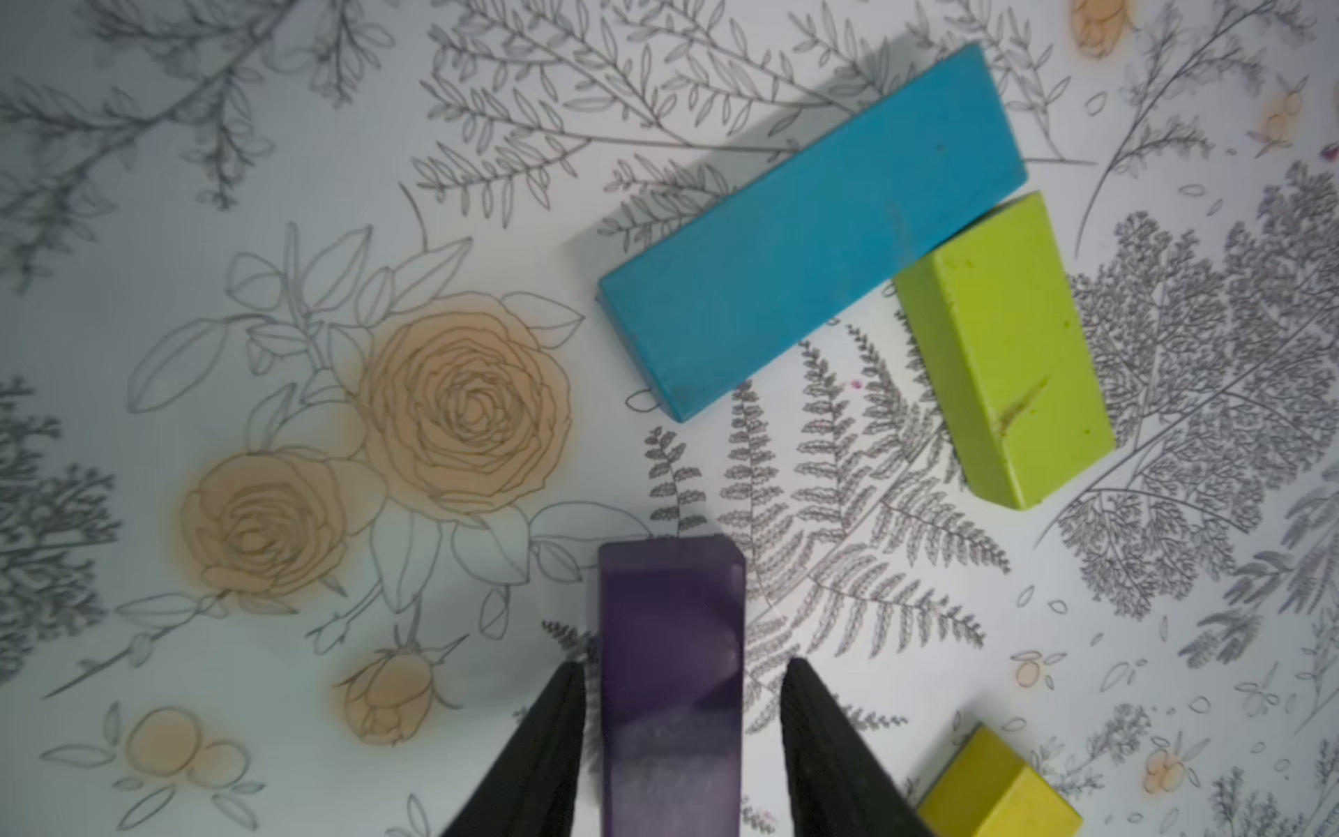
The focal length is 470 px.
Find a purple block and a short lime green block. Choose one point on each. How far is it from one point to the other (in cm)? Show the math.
Purple block: pixel (671, 582), depth ≈ 8.8 cm
Short lime green block: pixel (987, 303), depth ≈ 9.9 cm
Offset in the image plane ≈ 8.4 cm
Depth offset = 9.9 − 8.8 = 1.1 cm
Total distance = √(offset in the image plane² + depth offset²) = √(8.4² + 1.1²) = 8.5 cm
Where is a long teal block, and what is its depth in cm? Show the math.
Pixel: (797, 245)
Edge pixels: (633, 355), (1005, 116)
Span in the image = √((1005 − 633)² + (355 − 116)²) = 442 px
Real span ≈ 8.9 cm
Depth = focal length × real span / span in the image = 470 × 8.9 / 442 = 9.5 cm
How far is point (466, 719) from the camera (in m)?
0.099
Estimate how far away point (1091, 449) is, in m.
0.108
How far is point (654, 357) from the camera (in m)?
0.086
